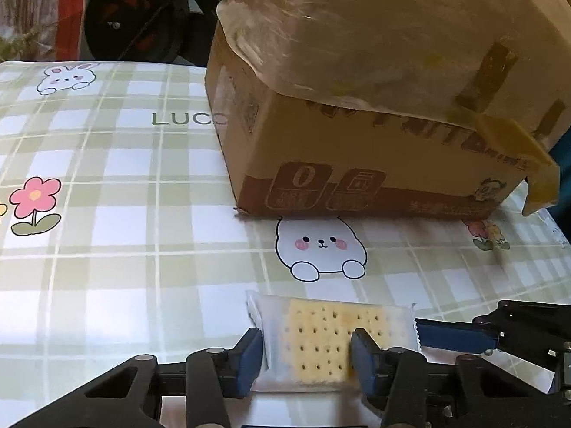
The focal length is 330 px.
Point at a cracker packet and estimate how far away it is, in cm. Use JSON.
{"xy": [327, 340], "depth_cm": 16.1}
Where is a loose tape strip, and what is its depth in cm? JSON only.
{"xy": [527, 154], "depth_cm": 18.2}
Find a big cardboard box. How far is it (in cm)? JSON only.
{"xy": [382, 96], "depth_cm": 15.4}
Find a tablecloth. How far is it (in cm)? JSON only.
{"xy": [94, 236], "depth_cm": 17.3}
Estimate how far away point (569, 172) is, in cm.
56.1
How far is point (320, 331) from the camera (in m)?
0.16
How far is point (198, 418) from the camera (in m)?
0.07
